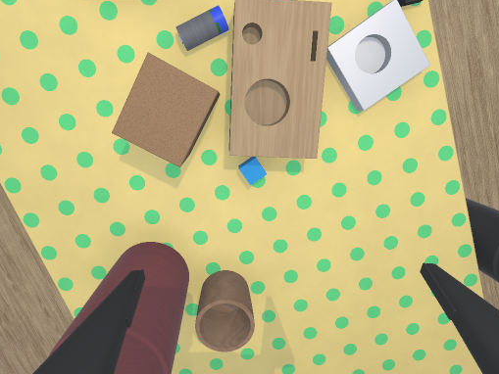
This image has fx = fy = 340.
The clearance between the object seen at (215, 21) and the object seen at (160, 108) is 2 cm.
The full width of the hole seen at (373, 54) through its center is 4 cm.
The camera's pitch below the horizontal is 76°.
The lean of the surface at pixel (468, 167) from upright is 90°.
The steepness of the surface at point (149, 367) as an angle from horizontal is 90°.
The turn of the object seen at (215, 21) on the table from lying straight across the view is 25°.
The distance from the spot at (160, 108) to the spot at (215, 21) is 12 cm.
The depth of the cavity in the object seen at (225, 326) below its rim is 7 cm.
